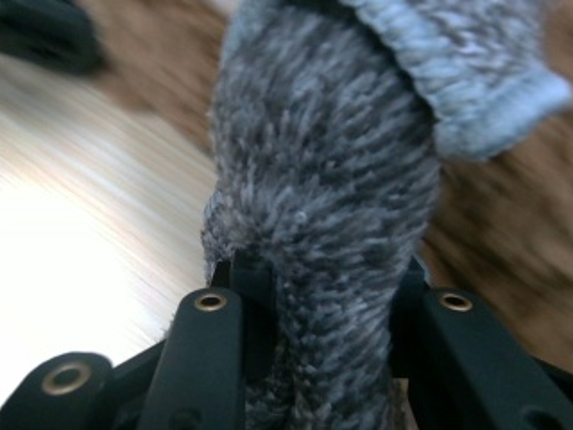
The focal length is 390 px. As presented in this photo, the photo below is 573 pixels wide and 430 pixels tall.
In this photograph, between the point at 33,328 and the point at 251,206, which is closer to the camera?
the point at 251,206

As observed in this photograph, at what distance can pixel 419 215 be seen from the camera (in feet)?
0.222

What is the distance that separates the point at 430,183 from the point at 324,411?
0.151 ft

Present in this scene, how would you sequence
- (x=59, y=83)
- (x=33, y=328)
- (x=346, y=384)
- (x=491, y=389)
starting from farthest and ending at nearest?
(x=59, y=83) > (x=33, y=328) > (x=346, y=384) > (x=491, y=389)

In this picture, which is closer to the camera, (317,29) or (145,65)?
(317,29)

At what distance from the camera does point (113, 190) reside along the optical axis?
5.62 inches

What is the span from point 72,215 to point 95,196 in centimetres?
1.1

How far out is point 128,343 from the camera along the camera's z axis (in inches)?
5.02

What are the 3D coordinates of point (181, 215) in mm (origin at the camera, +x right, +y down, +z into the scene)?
(-39, 0, 144)

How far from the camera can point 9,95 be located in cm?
14.8

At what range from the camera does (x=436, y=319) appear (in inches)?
2.67

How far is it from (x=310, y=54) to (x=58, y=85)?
135mm

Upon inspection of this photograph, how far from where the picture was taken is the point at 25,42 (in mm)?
127

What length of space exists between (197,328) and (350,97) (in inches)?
1.78

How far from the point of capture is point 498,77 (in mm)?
56

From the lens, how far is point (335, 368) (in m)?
0.072

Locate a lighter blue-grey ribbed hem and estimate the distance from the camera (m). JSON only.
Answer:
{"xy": [477, 81], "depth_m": 0.056}

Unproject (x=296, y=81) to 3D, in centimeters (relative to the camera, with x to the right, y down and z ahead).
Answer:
(0.2, -2.2, 6.3)
